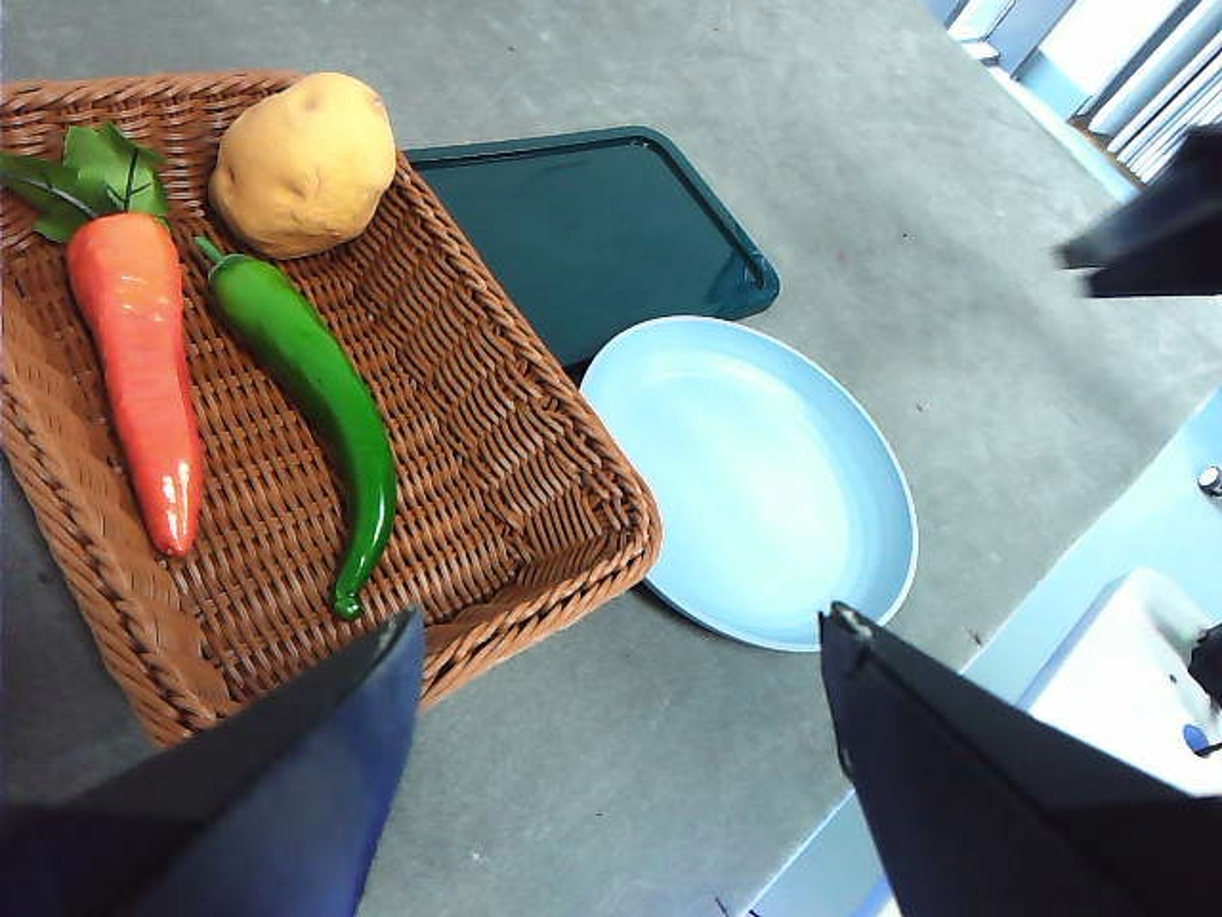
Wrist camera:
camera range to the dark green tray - 53 cm
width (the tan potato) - 8 cm
